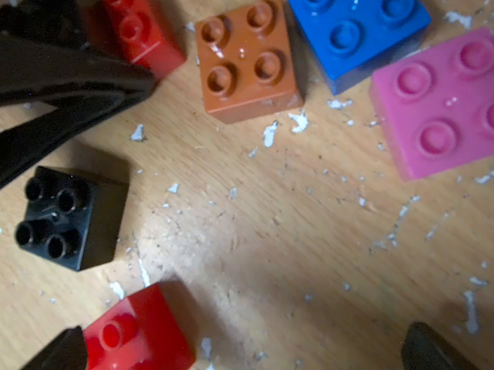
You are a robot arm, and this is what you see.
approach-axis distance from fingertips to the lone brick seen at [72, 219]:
39 millimetres
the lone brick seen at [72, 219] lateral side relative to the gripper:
Left
